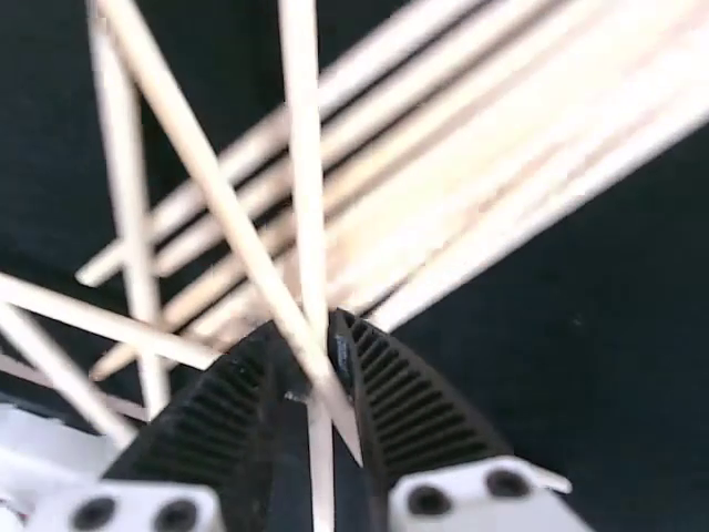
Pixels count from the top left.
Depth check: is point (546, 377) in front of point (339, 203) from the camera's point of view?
no
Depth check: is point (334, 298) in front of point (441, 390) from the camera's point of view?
no
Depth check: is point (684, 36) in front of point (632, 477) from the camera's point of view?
yes
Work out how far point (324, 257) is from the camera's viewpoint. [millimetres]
Roughly 116 millimeters from the viewpoint.
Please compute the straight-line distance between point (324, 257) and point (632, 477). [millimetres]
I get 120 millimeters.
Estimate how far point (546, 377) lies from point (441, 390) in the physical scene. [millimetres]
Straight line: 55 millimeters.
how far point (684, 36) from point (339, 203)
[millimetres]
They're about 76 millimeters apart.
